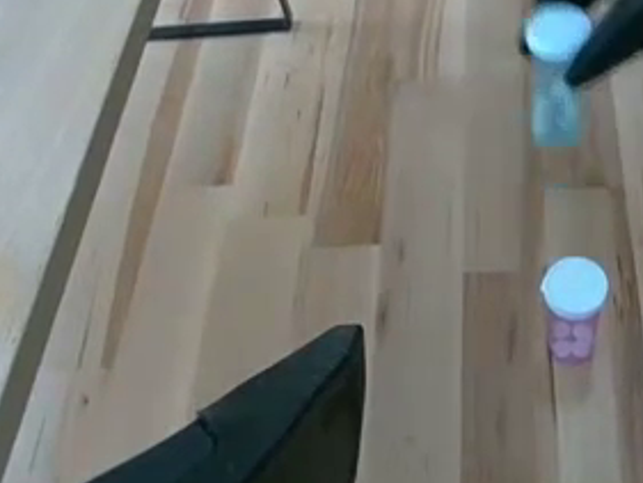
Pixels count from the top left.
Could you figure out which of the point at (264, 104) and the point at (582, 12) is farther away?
the point at (264, 104)
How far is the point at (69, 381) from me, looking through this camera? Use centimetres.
approx. 40.5 centimetres
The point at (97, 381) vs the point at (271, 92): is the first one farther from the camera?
no
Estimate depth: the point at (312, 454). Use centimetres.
approx. 7.9 centimetres
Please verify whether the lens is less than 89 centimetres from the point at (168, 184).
yes
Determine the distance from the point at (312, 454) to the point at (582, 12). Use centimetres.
approx. 25.6 centimetres
